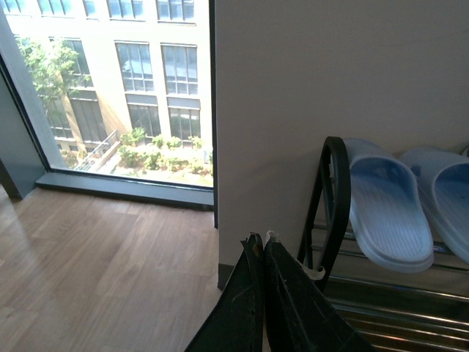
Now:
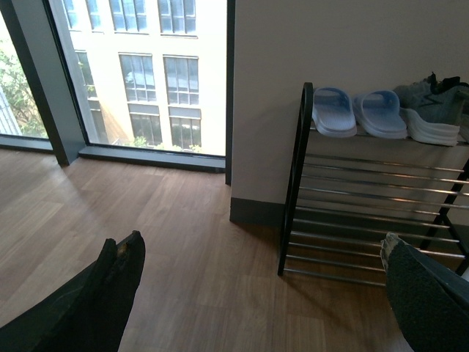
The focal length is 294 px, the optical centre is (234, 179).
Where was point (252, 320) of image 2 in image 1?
hidden
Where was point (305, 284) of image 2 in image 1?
hidden
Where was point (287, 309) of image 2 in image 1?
hidden
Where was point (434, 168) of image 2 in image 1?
hidden
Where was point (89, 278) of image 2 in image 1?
on the gripper
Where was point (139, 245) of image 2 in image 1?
on the gripper
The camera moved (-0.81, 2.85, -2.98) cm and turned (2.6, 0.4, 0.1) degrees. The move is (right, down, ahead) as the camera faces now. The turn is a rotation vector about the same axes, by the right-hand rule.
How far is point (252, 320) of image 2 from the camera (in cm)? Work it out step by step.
Match in image 1: hidden, so can't triangulate
Depth by eye ~ 78.2 cm
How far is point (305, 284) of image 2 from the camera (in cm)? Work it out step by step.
Match in image 1: hidden, so can't triangulate
Depth by eye ~ 86.6 cm
